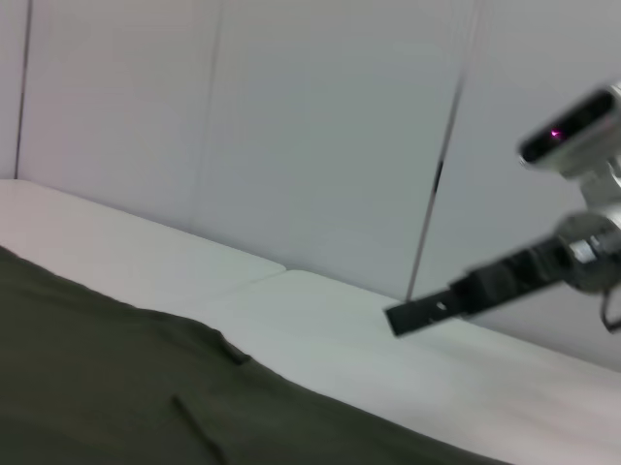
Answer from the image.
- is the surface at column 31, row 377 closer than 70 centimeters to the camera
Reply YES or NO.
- YES
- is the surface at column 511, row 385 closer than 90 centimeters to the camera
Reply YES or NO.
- YES
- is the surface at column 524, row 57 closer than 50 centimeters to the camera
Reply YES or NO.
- NO
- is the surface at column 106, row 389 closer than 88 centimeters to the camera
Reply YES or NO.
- YES
